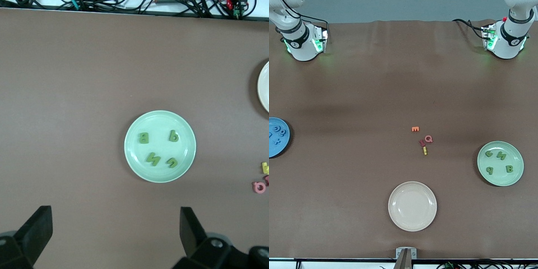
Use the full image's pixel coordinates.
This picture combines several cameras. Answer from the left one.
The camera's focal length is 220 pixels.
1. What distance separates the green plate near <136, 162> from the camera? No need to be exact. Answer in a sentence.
The depth is 61 centimeters.
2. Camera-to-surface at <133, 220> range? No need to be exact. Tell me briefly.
62 centimeters or so.
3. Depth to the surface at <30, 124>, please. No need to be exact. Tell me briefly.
Somewhere near 60 centimeters.
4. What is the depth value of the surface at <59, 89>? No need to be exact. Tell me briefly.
Approximately 61 centimeters.
